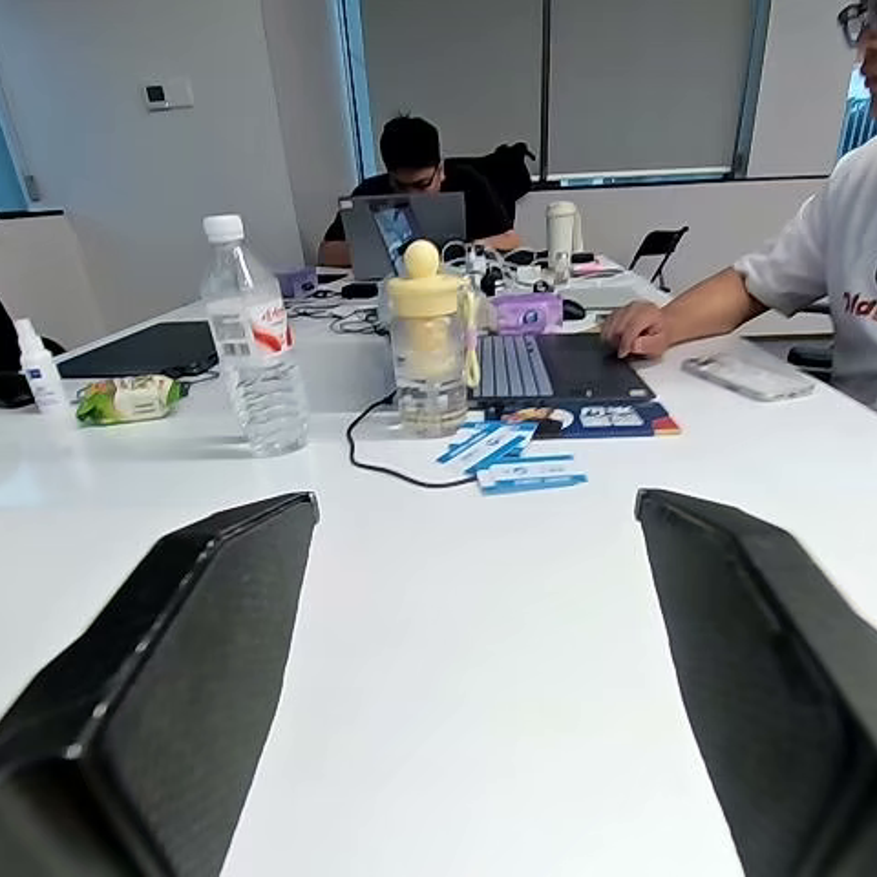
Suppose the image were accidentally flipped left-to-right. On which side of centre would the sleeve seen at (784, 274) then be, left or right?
Left

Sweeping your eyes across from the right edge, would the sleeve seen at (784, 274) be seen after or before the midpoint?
Before

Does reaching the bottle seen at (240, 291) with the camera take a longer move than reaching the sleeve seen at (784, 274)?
No

